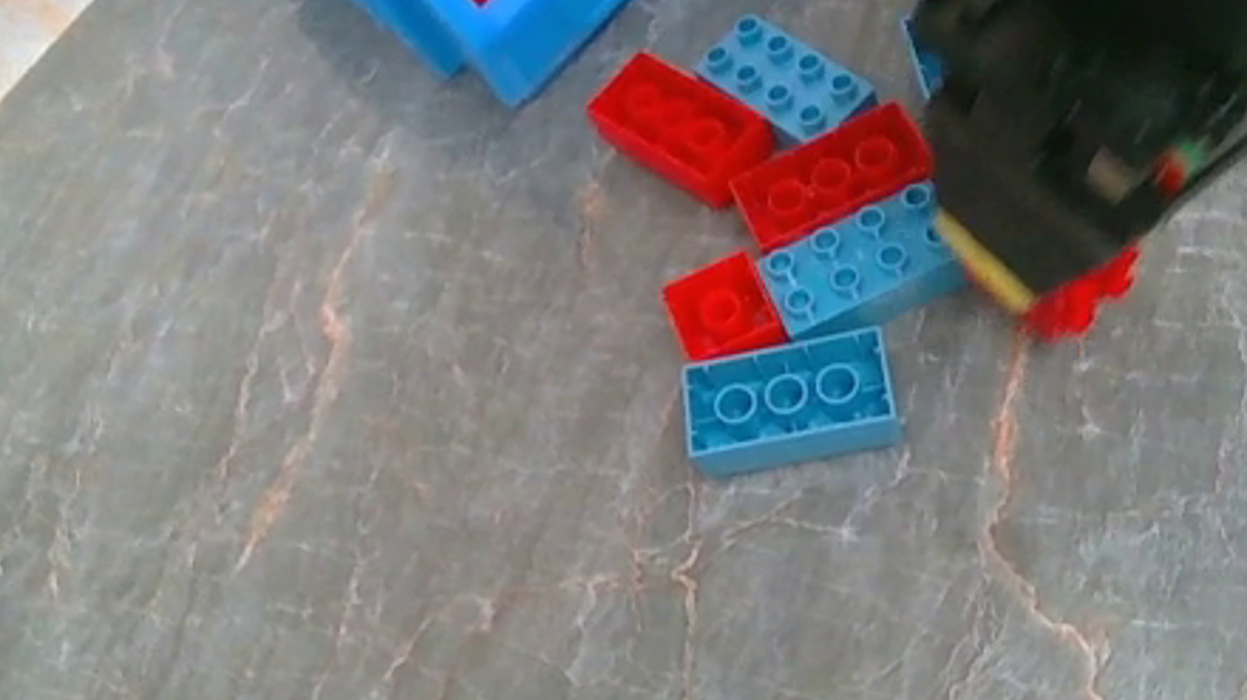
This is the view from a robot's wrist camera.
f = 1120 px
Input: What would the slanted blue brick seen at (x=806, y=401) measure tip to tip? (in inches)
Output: 2.6
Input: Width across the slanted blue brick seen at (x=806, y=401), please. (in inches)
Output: 1.4
